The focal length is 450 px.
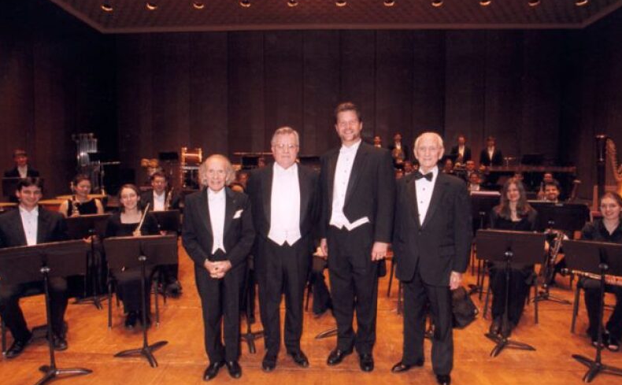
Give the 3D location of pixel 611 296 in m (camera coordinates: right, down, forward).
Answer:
(3.30, 1.14, 4.96)

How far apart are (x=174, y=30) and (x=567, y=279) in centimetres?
1252

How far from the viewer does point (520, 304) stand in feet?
13.8

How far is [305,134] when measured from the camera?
561 inches

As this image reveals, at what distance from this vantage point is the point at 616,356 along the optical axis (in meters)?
3.65

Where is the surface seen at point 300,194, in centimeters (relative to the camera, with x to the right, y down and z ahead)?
(-8, 2, 320)

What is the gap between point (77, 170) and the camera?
39.2 ft

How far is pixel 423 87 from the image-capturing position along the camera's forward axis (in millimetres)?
13939

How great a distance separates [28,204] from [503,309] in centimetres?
434

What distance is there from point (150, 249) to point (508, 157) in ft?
42.2

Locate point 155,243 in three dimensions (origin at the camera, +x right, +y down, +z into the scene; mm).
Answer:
(-1197, 394, 3455)

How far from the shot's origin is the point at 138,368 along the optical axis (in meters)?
3.35

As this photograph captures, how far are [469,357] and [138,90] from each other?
1346cm

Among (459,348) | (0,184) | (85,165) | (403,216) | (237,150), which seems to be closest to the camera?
(403,216)

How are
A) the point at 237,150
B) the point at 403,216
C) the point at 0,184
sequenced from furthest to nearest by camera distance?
the point at 237,150 > the point at 0,184 > the point at 403,216

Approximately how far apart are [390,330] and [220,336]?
169 cm

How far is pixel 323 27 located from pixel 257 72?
2.41m

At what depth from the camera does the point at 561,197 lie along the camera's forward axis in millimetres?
11224

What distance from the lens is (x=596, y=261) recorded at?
3.28m

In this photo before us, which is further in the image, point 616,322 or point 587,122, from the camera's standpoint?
point 587,122

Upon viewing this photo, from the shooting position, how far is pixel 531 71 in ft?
45.0

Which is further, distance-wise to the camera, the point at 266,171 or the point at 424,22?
the point at 424,22

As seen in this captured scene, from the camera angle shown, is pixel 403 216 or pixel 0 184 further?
pixel 0 184
